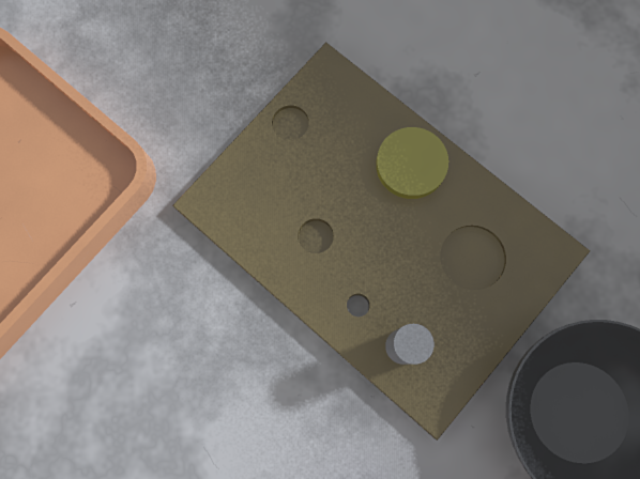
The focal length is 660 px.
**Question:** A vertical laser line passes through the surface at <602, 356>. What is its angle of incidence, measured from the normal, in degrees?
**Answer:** 44

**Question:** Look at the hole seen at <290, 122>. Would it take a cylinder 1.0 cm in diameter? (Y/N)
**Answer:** Y.

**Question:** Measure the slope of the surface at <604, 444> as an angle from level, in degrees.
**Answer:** 0

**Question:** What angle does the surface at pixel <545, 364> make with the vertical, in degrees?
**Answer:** 47

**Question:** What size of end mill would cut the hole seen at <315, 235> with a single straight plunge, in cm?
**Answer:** 1.8

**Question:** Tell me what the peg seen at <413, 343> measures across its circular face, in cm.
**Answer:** 1.7

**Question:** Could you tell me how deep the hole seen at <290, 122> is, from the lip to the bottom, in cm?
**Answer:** 0.4

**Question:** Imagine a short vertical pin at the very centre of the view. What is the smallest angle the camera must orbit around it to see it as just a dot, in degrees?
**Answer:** 11

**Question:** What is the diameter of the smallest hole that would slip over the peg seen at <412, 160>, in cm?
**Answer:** 3.6

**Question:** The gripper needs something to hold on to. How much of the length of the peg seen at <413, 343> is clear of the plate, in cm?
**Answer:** 4.0

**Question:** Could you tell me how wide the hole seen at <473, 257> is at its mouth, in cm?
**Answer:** 3.2

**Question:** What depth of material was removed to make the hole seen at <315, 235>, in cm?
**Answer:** 0.6

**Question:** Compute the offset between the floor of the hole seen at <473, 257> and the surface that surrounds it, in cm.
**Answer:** 0.3

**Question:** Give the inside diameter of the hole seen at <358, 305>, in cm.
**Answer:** 1.1

